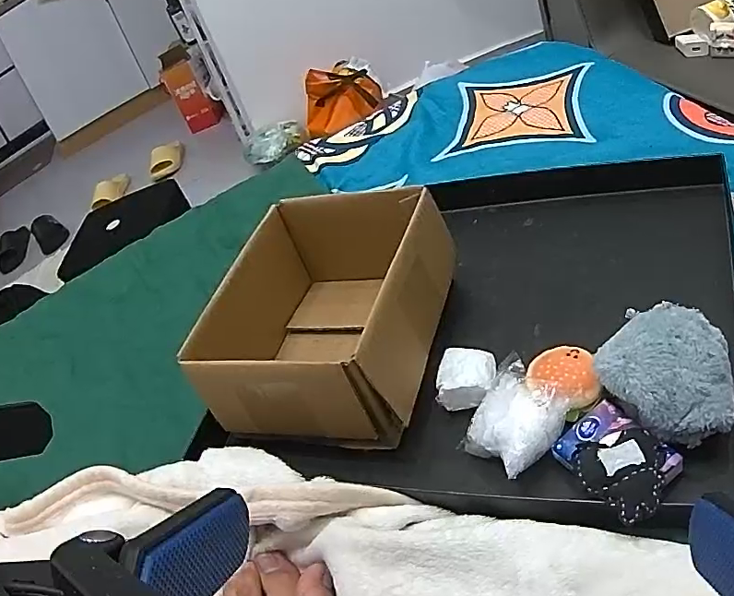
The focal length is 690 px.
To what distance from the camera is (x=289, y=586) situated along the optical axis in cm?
38.0

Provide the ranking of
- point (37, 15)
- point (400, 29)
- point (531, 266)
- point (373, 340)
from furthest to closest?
point (37, 15) → point (400, 29) → point (531, 266) → point (373, 340)

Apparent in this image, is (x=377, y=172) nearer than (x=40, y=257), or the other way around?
(x=377, y=172)

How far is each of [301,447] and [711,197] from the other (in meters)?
0.412

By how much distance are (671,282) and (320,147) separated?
52.7 centimetres

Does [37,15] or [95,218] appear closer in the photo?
[95,218]

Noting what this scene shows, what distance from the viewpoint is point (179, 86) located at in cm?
228.3

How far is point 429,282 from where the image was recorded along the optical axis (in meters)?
0.531

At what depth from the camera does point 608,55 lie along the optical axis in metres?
0.923

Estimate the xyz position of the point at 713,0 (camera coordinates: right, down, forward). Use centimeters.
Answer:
(50.9, -46.4, 88.2)

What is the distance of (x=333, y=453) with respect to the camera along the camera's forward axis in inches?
20.00

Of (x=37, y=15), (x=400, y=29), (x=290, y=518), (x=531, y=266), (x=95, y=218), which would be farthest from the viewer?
(x=37, y=15)

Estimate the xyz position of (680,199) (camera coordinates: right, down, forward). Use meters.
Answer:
(0.280, -0.091, 0.570)

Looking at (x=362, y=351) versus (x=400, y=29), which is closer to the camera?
(x=362, y=351)

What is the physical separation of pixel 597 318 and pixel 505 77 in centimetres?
47.5

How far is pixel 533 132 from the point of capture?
75.5cm

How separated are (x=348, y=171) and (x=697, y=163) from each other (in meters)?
0.423

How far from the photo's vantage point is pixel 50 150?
2976mm

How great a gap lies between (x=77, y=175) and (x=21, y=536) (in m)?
2.374

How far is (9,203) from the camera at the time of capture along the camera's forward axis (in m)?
2.704

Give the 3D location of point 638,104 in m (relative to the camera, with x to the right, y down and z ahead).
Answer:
(0.301, -0.223, 0.716)

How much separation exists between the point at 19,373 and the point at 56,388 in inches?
3.98

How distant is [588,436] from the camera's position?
416 millimetres
